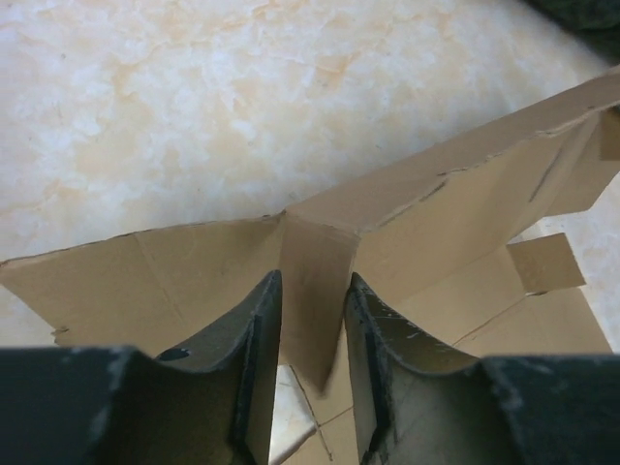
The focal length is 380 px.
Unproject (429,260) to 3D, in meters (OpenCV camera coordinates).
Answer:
(0.092, 0.022, 0.303)

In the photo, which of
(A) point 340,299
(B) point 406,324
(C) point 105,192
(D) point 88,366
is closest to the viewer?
(D) point 88,366

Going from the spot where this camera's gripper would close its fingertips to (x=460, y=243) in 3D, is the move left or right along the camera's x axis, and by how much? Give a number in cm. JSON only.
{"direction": "right", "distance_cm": 12.0}

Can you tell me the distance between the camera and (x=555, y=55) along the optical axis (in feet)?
1.55

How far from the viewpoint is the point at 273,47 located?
371mm

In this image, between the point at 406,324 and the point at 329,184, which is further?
the point at 329,184

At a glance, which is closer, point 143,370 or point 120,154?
point 143,370

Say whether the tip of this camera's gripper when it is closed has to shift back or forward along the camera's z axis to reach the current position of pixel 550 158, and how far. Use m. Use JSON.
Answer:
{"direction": "forward", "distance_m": 0.127}

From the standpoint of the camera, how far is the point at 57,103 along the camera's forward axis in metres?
0.31

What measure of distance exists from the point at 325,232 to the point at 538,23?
0.51 meters

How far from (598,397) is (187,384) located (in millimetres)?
41

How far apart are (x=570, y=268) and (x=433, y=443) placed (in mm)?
373

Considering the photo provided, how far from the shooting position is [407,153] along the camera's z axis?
38.9 centimetres

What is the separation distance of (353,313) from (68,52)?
14.04 inches

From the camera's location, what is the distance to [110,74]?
0.33 metres

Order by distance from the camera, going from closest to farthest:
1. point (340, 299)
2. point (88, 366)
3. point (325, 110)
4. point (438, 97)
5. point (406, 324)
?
point (88, 366) → point (406, 324) → point (340, 299) → point (325, 110) → point (438, 97)

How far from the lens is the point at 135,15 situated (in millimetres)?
341

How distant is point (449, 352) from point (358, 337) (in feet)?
0.07

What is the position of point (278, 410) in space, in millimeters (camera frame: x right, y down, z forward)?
(-30, 145, 309)

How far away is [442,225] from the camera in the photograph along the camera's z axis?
0.27 m

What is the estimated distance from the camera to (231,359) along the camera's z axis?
0.232ft

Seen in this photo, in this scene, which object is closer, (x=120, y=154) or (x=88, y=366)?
(x=88, y=366)

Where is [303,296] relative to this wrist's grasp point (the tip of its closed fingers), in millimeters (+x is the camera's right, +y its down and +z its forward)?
(-6, 7, 8)

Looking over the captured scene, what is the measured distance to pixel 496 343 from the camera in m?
0.37

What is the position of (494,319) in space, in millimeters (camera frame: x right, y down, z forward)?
(178, 85, 373)

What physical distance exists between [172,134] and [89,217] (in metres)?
0.10

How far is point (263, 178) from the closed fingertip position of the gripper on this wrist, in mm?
212
